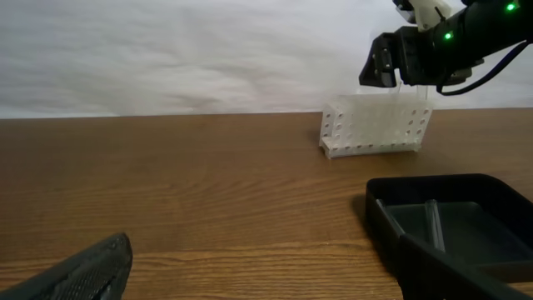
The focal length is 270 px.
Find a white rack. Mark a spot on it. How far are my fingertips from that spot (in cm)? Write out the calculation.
Where the fingertips would meet: pixel (261, 250), depth: about 9.6 cm
White rack: pixel (376, 126), depth: about 46.0 cm
Forward = object depth - fingertip depth = 46.0 - 9.6 = 36.4 cm
Right of the fingertips: about 19.7 cm
Down from the fingertips: about -7.8 cm
Total distance = sqrt(forward^2 + right^2 + down^2) = sqrt(36.4^2 + 19.7^2 + (-7.8)^2) = 42.1 cm
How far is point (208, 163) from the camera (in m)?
0.455
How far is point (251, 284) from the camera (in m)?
0.269
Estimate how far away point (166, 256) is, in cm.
29.6
